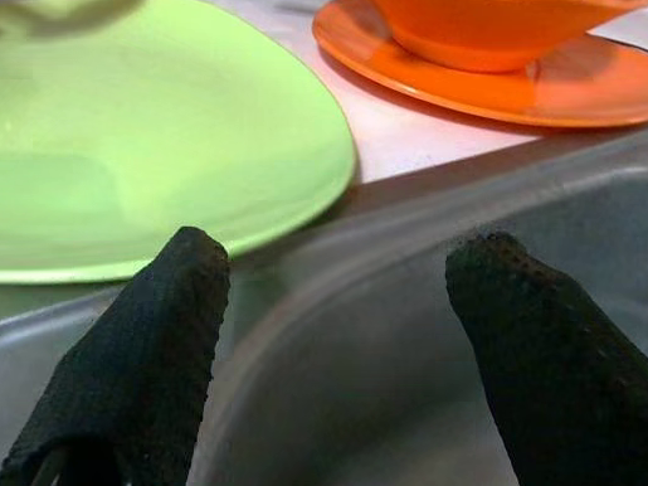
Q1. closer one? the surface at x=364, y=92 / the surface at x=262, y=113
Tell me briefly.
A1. Looks like the surface at x=262, y=113.

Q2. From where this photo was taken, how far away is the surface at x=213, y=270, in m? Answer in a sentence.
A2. That's 0.092 meters.

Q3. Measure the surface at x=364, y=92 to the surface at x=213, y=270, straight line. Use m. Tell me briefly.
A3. 0.189 meters or so.

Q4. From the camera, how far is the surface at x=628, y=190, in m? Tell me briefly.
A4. Close to 0.237 meters.

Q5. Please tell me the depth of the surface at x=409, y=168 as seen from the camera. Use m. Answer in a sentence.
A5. It's about 0.210 meters away.

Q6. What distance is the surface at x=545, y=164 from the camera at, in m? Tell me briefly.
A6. Approximately 0.227 meters.

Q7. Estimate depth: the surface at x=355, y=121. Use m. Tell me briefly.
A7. Looks like 0.233 meters.

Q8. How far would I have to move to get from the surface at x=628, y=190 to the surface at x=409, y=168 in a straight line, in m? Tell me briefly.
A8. Estimated: 0.111 meters.

